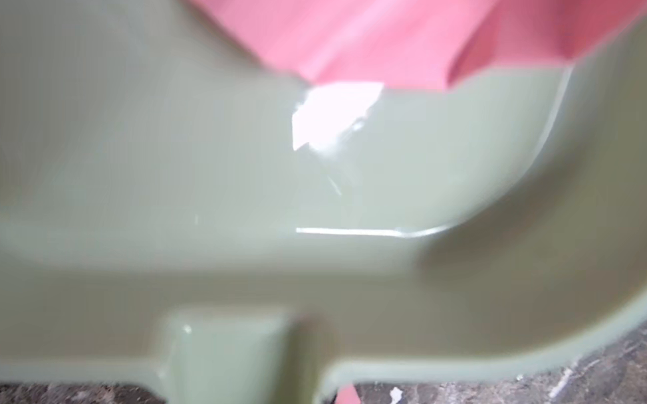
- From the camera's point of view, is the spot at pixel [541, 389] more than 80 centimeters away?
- No.
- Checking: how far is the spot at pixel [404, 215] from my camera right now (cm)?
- Its depth is about 7.3 centimeters.
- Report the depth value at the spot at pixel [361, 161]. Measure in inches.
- The depth is 2.7 inches.
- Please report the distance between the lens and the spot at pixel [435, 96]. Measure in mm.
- Looks like 68 millimeters.
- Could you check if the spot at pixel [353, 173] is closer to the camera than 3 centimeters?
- No.
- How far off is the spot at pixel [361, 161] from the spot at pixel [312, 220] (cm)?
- I'd say 1.1 centimeters.
